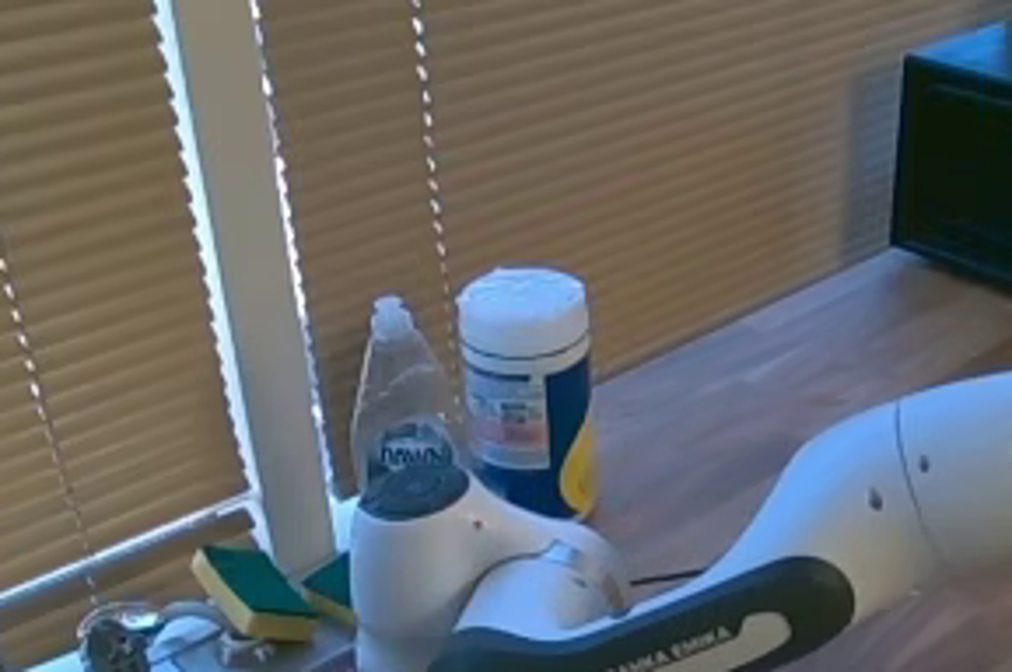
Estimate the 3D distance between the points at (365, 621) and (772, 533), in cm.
28.3
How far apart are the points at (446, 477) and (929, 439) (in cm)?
30.3
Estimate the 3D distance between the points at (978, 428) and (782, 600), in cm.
13.8
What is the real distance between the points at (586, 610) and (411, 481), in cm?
13.9
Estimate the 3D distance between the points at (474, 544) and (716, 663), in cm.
18.2
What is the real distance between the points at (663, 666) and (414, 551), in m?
0.179
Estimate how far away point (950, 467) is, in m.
0.748
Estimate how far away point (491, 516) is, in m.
0.871
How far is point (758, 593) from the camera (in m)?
0.753
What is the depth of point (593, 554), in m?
0.886
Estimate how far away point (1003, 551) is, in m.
0.759
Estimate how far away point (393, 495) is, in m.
0.870
